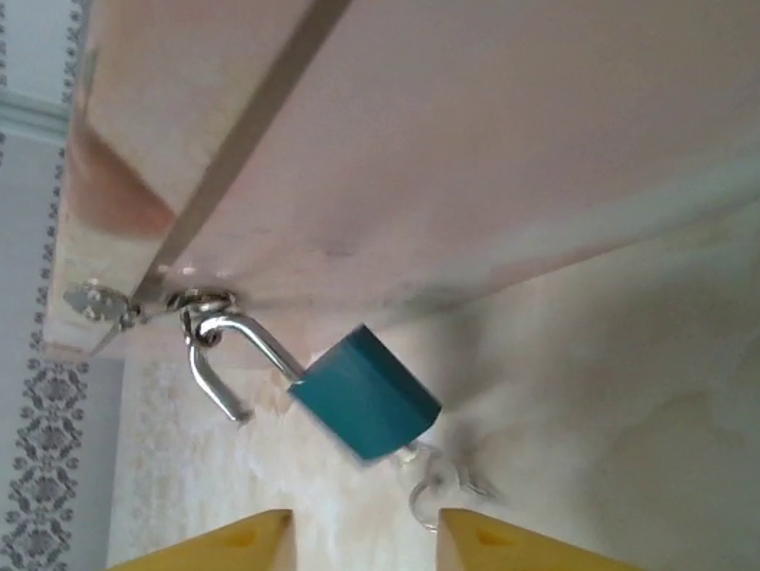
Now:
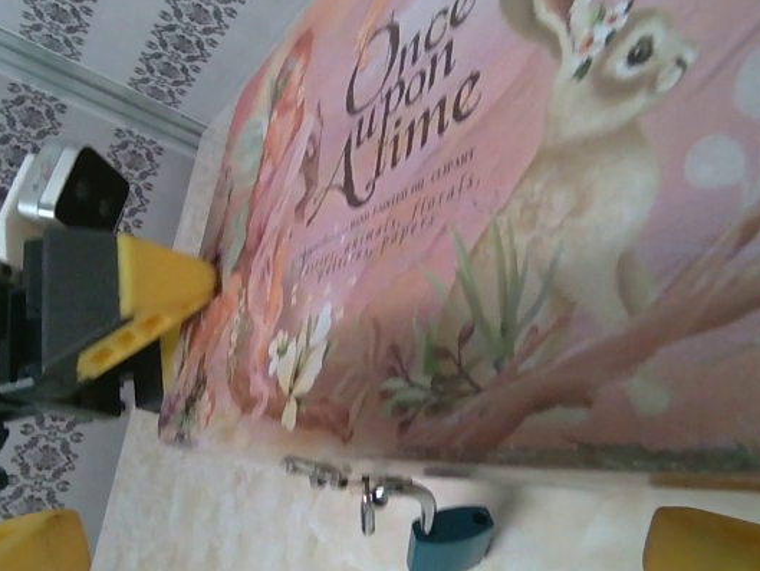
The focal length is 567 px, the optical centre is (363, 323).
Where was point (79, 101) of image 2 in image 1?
[15, 126]
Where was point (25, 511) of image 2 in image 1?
[31, 546]
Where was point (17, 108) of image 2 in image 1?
out of view
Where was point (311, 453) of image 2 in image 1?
moved
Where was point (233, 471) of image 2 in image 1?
[189, 441]
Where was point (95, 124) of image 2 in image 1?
[38, 148]
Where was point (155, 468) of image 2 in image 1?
[138, 469]
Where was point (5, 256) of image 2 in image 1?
out of view
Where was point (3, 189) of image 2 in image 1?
out of view
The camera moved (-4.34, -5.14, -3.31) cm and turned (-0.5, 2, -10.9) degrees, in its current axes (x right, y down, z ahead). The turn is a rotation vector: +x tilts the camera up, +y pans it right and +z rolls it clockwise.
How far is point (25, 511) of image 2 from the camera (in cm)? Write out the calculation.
Match in image 1: (31, 546)
Lens distortion: small
With the camera's turn undone = (31, 546) rotated by (0.5, -2, 10.9) degrees = (-32, 475)
Parallax in x = -32 - 25 = -57 px
Pixels from centre = -32 - 363 = -395 px
Depth = (focal length × move right - pixels from centre × move ahead) / parallax = (567 × (-4.34) - (-395) × (-3.31)) / (-57) = (-2460.78 - 1307.45) / (-57) = -3768.23 / (-57) = 66.1 cm
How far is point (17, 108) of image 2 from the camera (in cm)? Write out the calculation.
Match in image 1: out of view, so can't triangulate
Depth ≈ 72.7 cm
